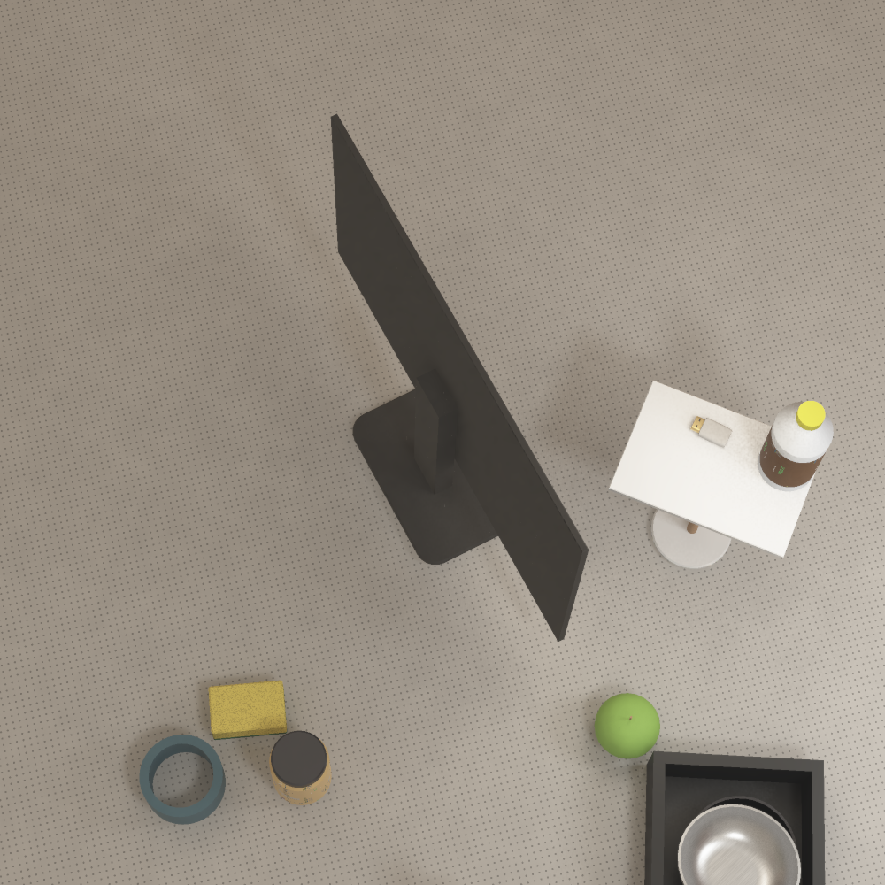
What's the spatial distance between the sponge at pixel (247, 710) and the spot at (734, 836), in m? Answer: 0.60
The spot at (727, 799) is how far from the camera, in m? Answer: 2.60
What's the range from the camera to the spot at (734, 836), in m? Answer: 2.60
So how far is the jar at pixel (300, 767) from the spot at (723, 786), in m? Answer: 0.51
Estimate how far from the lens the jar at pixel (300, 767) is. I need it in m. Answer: 2.53
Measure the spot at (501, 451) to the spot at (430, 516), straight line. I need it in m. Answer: 0.36
